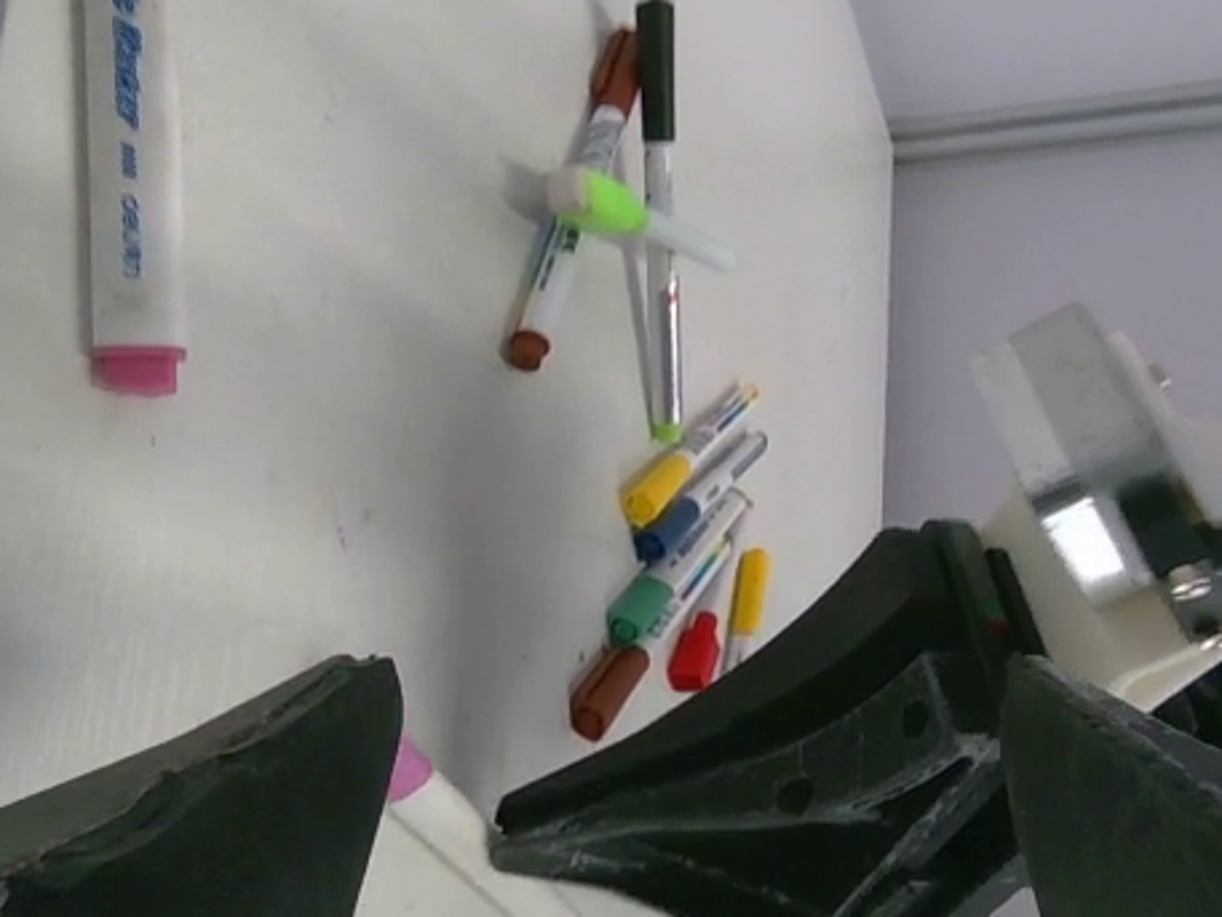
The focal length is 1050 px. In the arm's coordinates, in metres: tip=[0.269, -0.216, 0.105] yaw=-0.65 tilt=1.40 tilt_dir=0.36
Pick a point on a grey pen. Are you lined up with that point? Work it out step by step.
Grey pen: pixel (664, 362)
Going straight down, the gripper lands at: (194, 674)
Offset right in the image ~ 0.186 m
Offset up in the image ~ 0.107 m
Image right, in the arm's axes = (cos(yaw), sin(yaw)) = (cos(-0.65), sin(-0.65)) = (0.796, -0.605)
Image up, in the arm's axes = (-sin(yaw), cos(yaw)) = (0.605, 0.796)
Move = offset right * image right + offset up * image up = 0.186 * (0.796, -0.605) + 0.107 * (0.605, 0.796) = (0.213, -0.027) m
Goal = tip + move = (0.269, -0.216) + (0.213, -0.027) = (0.482, -0.243) m
Length of the move = sqrt(0.213**2 + (-0.027)**2) = 0.215 m
Lined up (within 0.02 m)? 0.215 >= 0.02, so no
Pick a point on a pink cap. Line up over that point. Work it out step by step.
Pink cap: pixel (135, 370)
Going straight down, the gripper lands at: (194, 674)
Offset right in the image ~ -0.023 m
Offset up in the image ~ 0.047 m
Image right, in the arm's axes = (cos(yaw), sin(yaw)) = (cos(-0.65), sin(-0.65)) = (0.796, -0.605)
Image up, in the arm's axes = (-sin(yaw), cos(yaw)) = (0.605, 0.796)
Move = offset right * image right + offset up * image up = -0.023 * (0.796, -0.605) + 0.047 * (0.605, 0.796) = (0.010, 0.051) m
Goal = tip + move = (0.269, -0.216) + (0.010, 0.051) = (0.279, -0.165) m
Length of the move = sqrt(0.010**2 + 0.051**2) = 0.052 m
Lined up already (within 0.02 m)? 0.052 >= 0.02, so no
